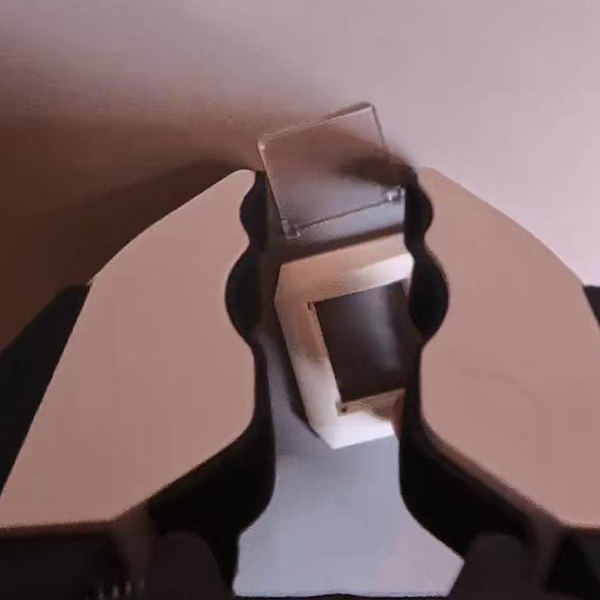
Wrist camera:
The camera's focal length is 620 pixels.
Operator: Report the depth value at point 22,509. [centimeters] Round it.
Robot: Estimated at 7cm.
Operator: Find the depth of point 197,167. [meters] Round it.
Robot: 0.15m, roughly.
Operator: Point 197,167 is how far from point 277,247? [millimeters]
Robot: They're about 27mm apart.
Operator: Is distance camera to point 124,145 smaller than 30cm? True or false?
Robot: True.
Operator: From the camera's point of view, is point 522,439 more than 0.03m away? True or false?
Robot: True.
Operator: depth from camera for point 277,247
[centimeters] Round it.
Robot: Depth: 15cm.
